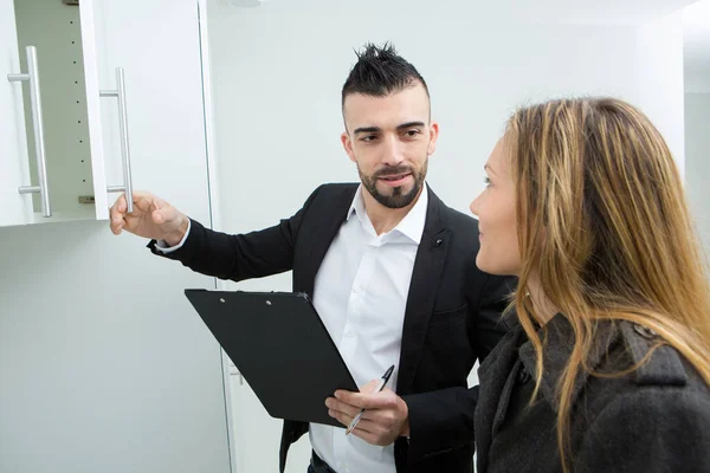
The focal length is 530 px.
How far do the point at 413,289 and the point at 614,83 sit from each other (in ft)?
5.79

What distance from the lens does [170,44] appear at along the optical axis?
4.22ft

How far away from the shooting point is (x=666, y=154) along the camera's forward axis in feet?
2.15

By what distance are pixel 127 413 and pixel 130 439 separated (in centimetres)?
7

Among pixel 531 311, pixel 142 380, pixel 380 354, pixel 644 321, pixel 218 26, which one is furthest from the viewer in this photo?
pixel 218 26

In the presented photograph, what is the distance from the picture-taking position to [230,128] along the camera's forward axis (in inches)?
77.9

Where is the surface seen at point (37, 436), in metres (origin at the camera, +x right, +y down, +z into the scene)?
(-0.80, 0.51, 1.35)

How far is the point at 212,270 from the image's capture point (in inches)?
52.2

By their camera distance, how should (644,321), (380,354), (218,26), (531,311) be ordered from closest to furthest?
(644,321) → (531,311) → (380,354) → (218,26)

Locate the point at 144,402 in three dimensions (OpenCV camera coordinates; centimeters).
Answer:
(-54, 43, 136)

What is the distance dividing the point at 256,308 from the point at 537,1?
1.87 metres

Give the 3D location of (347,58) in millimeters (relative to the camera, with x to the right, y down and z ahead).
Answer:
(-29, -675, 2018)

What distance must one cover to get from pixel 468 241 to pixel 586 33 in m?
1.59

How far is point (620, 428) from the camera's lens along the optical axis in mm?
533

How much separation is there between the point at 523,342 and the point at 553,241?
216mm

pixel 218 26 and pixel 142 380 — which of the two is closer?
pixel 142 380

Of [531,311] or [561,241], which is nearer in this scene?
[561,241]

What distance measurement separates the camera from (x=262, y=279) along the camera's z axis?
6.65ft

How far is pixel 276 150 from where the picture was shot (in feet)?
6.61

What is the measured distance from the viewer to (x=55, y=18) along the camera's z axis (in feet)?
3.89

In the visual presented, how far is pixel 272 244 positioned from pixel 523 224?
83 cm

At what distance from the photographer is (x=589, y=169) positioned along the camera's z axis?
2.16 ft
